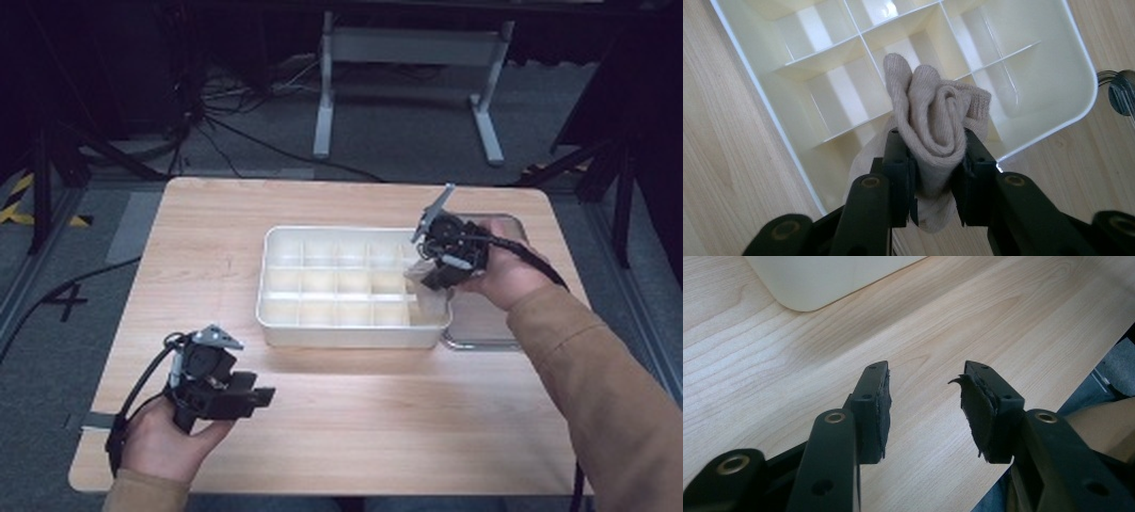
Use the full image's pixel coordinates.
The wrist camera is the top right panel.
<question>Need depth of the point at (725, 82) from the camera. (Unit: centimetres)</question>
<answer>19.5 cm</answer>
<question>What's the depth to the rolled beige sock located at (933, 122)? (Unit: centimetres)</question>
<answer>8.4 cm</answer>
<question>Could you estimate how far the tray located at (1081, 54) is from the camera? (Unit: centimetres)</question>
<answer>15.9 cm</answer>
<question>Please determine how far apart the rolled beige sock located at (933, 122) and the tray located at (1081, 54) are. (Unit: centimetres)</question>
<answer>14.1 cm</answer>
